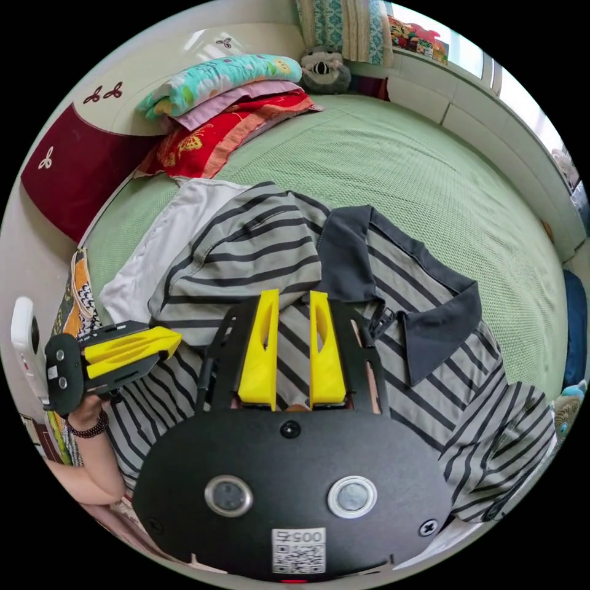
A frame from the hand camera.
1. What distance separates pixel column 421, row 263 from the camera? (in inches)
8 inches
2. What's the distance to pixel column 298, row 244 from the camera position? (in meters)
0.22 meters
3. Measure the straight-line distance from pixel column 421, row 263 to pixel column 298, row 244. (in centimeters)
18 centimeters
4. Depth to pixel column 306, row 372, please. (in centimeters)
19 centimeters
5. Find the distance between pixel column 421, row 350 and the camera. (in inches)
7 inches
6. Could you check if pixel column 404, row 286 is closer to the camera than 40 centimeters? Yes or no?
yes
